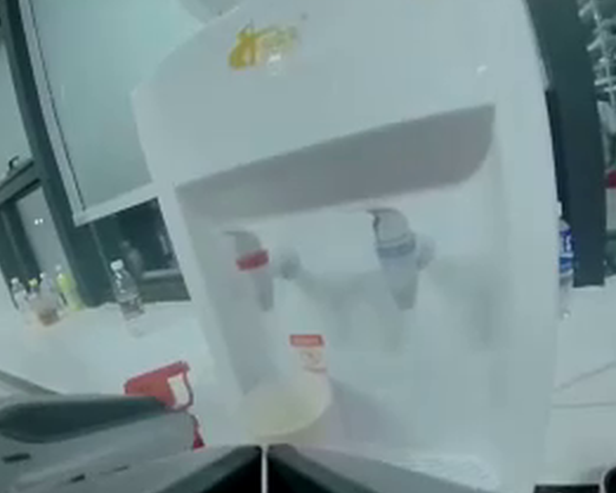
<question>How far away from the viewer does point [508, 142] sit? A rough figure will do.</question>
<answer>0.18m</answer>
<question>How far away from the viewer does point [534, 423] sit? A rough figure will do.</question>
<answer>0.22m</answer>
<question>How far away from the viewer does point [378, 272] sit? A rough figure will do.</question>
<answer>0.27m</answer>
<question>How far away from the viewer does point [525, 38] sit? A rough figure will do.</question>
<answer>0.16m</answer>
<question>How far away from the viewer does point [286, 288] sit? A rough figure will do.</question>
<answer>0.31m</answer>
<question>How far away from the viewer does point [482, 74] sit? A rough figure will do.</question>
<answer>0.18m</answer>
<question>How far does point [532, 17] lie from the point of view of this shot? A rough figure will do.</question>
<answer>0.58m</answer>
<question>Report the point-to-point distance between point [482, 74] and point [534, 423]. A rough figure will do.</question>
<answer>0.23m</answer>
